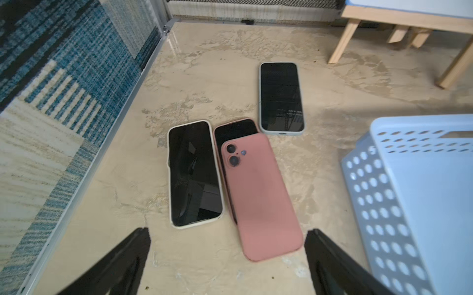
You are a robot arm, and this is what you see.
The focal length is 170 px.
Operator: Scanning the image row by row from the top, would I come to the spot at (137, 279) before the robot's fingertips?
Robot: no
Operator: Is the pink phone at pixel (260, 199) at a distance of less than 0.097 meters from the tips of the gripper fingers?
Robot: no
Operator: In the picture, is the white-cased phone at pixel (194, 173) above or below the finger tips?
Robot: above
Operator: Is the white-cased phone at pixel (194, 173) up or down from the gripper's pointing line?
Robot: down
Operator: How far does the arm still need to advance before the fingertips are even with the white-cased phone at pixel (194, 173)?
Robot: about 0.140 meters
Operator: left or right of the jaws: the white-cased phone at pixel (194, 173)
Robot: left
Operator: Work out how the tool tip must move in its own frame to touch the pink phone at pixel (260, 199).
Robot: right 0.041 meters, down 0.071 meters, forward 0.100 meters
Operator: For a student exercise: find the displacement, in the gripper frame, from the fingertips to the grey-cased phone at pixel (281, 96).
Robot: right 0.091 meters, up 0.026 meters, forward 0.228 meters
